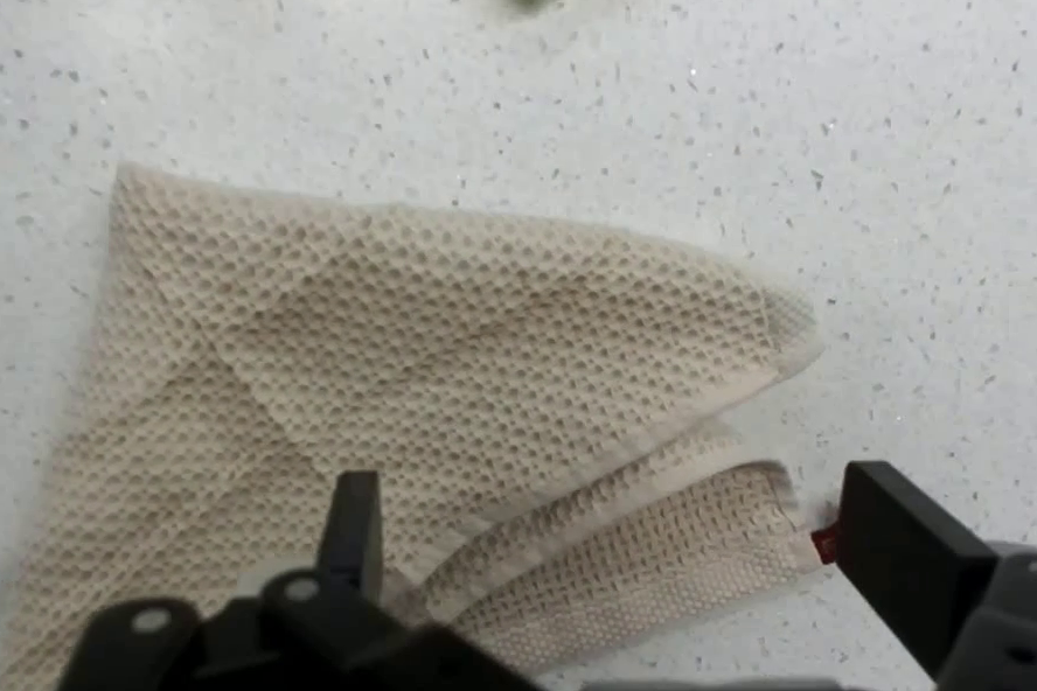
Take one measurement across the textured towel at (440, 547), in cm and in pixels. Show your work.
True size ≈ 23.0 cm
Edges: (43, 496), (759, 588)
Size in the image = √((759 − 43)² + (588 − 496)²) = 722 px
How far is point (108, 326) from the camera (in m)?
0.242
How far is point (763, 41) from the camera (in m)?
0.259
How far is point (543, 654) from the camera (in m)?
0.289
